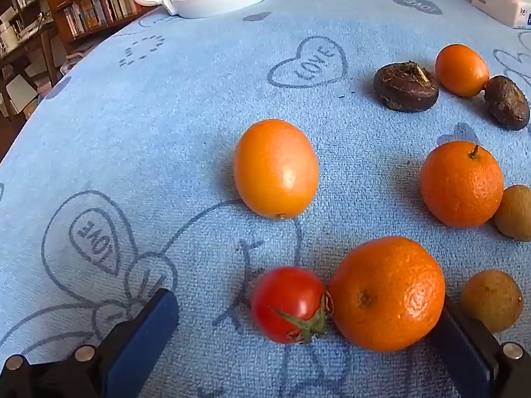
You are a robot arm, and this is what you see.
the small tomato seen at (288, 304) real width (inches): 1.0
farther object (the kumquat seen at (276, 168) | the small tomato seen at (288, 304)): kumquat
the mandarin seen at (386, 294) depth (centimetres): 8.0
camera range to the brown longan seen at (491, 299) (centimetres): 8.5
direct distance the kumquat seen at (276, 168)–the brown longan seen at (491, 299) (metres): 0.095
